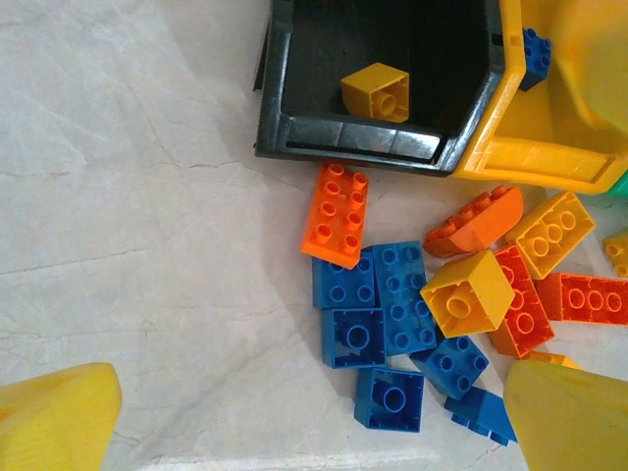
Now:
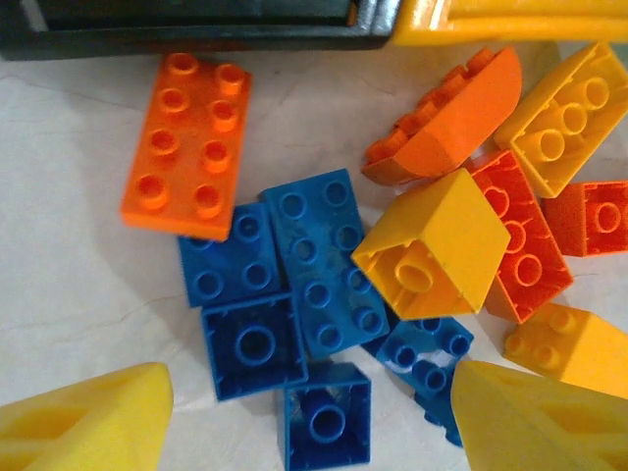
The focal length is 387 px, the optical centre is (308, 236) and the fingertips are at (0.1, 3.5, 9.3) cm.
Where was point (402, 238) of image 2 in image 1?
[455, 280]
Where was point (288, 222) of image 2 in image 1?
[385, 266]
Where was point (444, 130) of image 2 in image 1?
[479, 226]
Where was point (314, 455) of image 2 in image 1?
[384, 421]
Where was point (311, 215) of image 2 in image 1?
[398, 264]
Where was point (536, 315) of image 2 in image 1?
[530, 354]
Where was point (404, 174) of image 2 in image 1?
[451, 250]
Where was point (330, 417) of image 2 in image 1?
[395, 396]
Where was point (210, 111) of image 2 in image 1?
[351, 196]
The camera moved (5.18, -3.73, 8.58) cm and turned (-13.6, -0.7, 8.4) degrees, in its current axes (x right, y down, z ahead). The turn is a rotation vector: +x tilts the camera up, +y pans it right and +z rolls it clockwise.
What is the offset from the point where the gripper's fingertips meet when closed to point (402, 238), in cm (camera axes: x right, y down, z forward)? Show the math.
Match in image 1: (455, 280)
Lens distortion: small
Corrected for the turn = (455, 280) rotated by (13.6, 0.7, -8.4) degrees = (460, 165)
Shift in y = 165 − 238 = -73 px
Pixels from centre = 165 − 236 = -71 px
Depth = (focal length × move down − pixels from centre × move ahead) / shift = (387 × (-3.73) − (-71) × 8.58) / (-73) = (-1443.51 − (-609.18)) / (-73) = -834.33 / (-73) = 11.4 cm
Right of the camera = (x − centre x) × depth / focal length = (402 − 308) × 11.4 / 387 = 2.8 cm
Down from the camera = (y − centre y) × depth / focal length = (238 − 236) × 11.4 / 387 = 0.1 cm
Offset = (right, down, depth) − fingertips = (2.8, 0.1, 11.4) − (0.1, 3.5, 9.3) = (2.7, -3.4, 2.1) cm
Would the fingertips close on that exact spot? no
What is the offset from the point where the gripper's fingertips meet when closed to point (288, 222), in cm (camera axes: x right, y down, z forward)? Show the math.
Match in image 1: (385, 266)
Lens distortion: small
Corrected for the turn = (385, 266) rotated by (13.6, 0.7, -8.4) degrees = (388, 162)
Shift in x = 388 − 288 = 100 px
Pixels from centre = 388 − 308 = 80 px
Depth = (focal length × move right − pixels from centre × move ahead) / shift = (387 × 5.18 − 80 × 8.58) / 100 = (2004.66 − 686.4) / 100 = 1318.26 / 100 = 13.2 cm
Right of the camera = (x − centre x) × depth / focal length = (288 − 308) × 13.2 / 387 = -0.7 cm
Down from the camera = (y − centre y) × depth / focal length = (222 − 236) × 13.2 / 387 = -0.5 cm
Offset = (right, down, depth) − fingertips = (-0.7, -0.5, 13.2) − (0.1, 3.5, 9.3) = (-0.8, -4.0, 3.9) cm
Would the fingertips close on that exact spot? no
